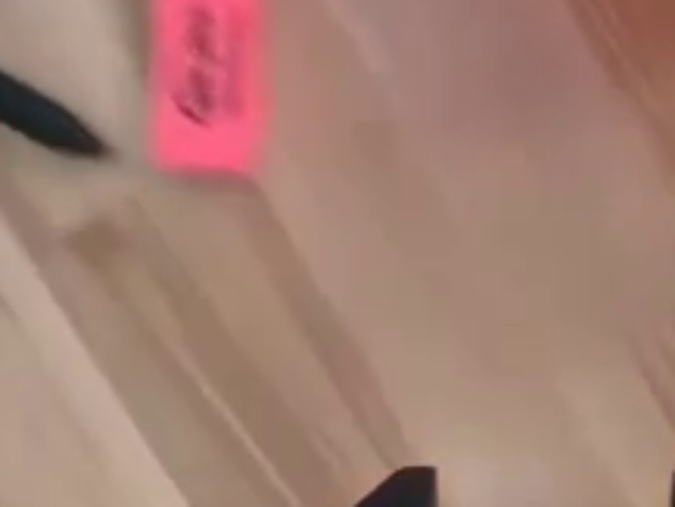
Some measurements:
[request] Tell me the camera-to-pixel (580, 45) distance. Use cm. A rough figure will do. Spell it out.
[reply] Twenty-two centimetres.
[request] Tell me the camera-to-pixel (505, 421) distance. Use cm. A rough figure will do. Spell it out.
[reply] Twenty-three centimetres.
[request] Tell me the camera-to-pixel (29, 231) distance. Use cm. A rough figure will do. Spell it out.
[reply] Twenty-four centimetres.
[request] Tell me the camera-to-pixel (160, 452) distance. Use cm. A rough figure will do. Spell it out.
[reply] Twenty-four centimetres.
